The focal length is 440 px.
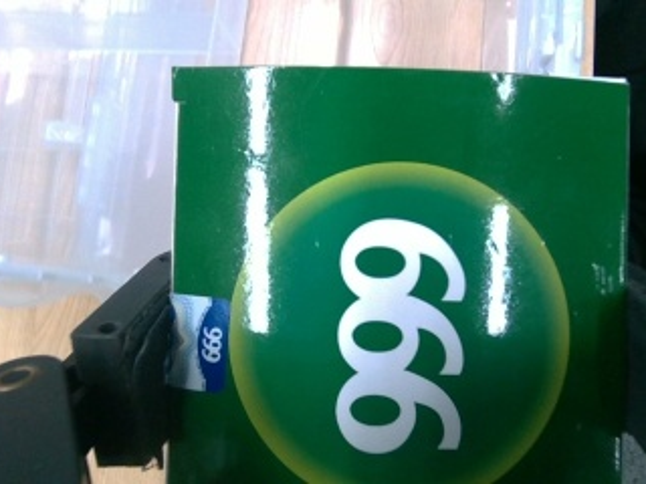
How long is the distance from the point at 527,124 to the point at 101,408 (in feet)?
0.268

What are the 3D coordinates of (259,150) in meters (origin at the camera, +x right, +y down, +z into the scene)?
(-0.011, -0.015, 0.073)

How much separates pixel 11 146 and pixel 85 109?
0.210ft

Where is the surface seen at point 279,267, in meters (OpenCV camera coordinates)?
(-0.007, 0.004, 0.073)

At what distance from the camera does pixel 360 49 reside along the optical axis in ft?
0.959

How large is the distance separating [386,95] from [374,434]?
56 mm

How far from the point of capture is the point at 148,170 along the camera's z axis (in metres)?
0.310

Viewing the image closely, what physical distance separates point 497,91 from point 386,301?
1.52 inches

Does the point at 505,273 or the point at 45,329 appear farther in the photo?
the point at 45,329

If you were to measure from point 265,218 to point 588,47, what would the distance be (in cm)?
29.2

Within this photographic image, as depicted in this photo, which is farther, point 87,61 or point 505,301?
point 87,61

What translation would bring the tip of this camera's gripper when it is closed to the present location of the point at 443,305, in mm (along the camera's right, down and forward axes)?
(7, 3, -42)

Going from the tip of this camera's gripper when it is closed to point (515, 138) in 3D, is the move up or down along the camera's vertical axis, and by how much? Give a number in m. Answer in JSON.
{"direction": "up", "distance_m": 0.024}

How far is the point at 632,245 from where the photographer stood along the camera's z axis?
0.316 meters

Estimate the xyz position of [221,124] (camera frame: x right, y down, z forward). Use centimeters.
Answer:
(-1.7, -2.0, 7.4)

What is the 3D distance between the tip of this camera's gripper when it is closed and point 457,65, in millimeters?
220

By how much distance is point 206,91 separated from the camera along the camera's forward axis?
0.074m

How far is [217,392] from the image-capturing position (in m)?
0.076

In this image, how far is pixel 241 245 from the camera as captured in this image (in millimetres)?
74

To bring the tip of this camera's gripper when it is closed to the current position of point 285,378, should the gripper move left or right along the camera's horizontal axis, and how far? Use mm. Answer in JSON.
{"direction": "left", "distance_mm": 19}

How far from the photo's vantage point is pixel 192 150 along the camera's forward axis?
7.5 cm

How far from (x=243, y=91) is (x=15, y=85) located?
0.350 m

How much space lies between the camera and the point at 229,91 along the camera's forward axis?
0.074 metres

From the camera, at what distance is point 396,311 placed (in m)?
0.072

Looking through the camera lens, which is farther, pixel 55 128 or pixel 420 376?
pixel 55 128
